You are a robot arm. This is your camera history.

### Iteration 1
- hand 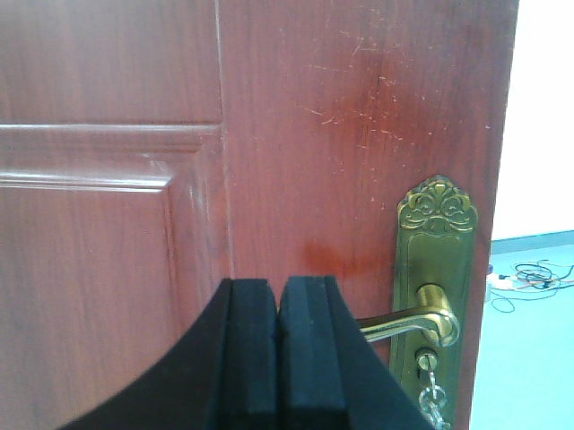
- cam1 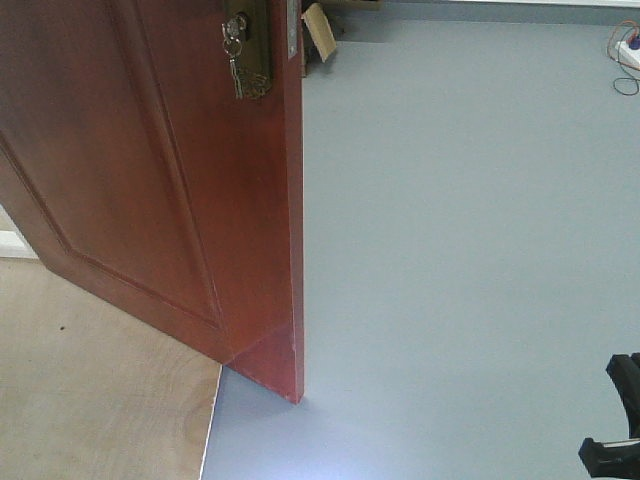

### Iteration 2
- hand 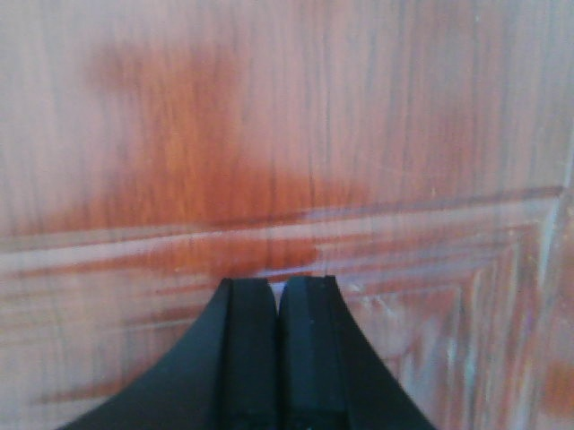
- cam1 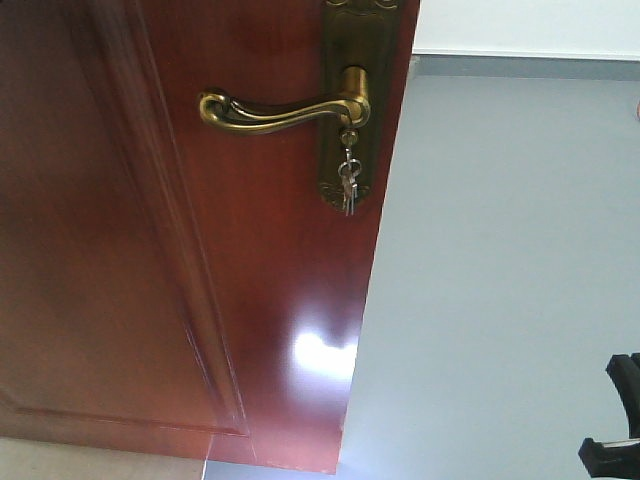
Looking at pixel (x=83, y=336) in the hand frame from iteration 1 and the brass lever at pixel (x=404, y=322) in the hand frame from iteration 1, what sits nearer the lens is the brass lever at pixel (x=404, y=322) in the hand frame from iteration 1.
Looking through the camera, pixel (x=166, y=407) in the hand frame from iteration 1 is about 6.6 centimetres away.
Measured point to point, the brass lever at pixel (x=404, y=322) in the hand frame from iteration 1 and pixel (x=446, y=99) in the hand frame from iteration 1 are 15.9 centimetres apart.
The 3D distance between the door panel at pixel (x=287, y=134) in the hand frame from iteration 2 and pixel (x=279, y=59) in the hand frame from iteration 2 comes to 2.0 centimetres.
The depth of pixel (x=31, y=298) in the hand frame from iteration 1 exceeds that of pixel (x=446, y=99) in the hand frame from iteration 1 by 11.6 centimetres.
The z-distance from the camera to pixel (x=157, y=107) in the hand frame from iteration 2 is 11.4 centimetres.
